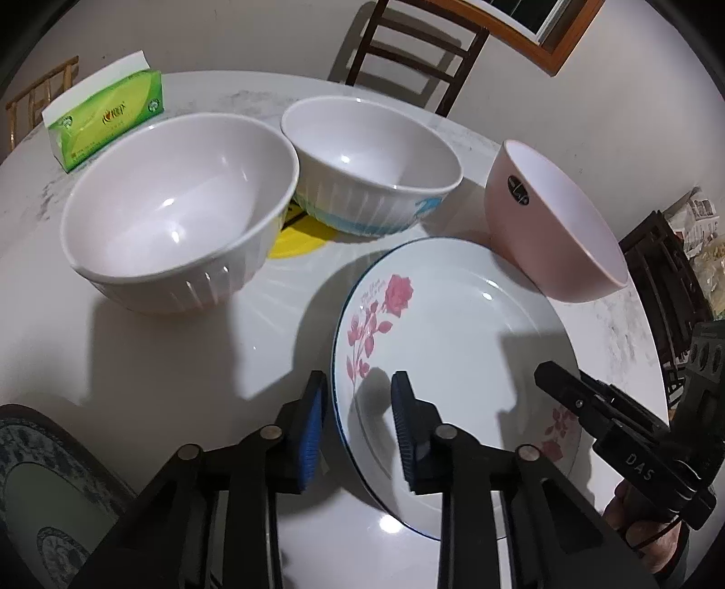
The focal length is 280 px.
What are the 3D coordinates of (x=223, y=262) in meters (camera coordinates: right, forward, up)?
(-0.045, 0.082, 0.015)

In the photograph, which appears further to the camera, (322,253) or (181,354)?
(322,253)

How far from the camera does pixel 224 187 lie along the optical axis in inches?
5.47

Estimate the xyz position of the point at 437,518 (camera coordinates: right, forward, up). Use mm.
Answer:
(33, 91, -90)

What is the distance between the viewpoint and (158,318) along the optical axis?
11.6 centimetres

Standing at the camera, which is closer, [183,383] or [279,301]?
[183,383]

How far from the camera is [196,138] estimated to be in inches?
4.54

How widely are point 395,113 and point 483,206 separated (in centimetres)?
13.7

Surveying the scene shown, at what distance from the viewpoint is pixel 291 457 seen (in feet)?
0.23

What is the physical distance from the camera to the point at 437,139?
167 millimetres

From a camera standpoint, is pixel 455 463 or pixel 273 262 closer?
pixel 455 463

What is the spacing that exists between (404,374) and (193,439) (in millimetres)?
99

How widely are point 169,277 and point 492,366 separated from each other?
17.4cm

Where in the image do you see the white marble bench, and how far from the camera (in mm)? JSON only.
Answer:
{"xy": [150, 362], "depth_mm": 105}

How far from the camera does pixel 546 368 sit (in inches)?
5.71

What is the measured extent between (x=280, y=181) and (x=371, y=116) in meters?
0.11

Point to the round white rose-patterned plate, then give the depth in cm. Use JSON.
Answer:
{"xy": [458, 362], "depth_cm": 15.4}

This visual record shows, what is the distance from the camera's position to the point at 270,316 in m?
0.14

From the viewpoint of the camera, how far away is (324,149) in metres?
0.18
